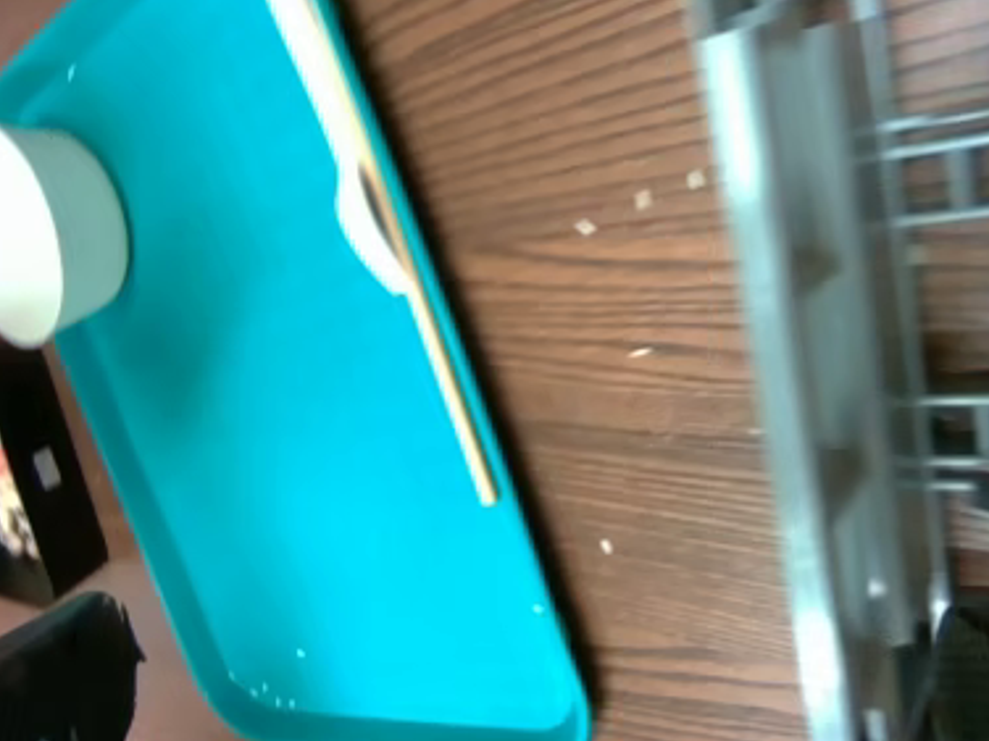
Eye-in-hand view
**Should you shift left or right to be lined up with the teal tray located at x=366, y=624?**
Looks like left.

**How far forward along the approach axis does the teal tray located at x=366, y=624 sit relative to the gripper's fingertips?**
Roughly 265 millimeters.

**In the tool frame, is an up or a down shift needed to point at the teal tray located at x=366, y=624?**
It's down.

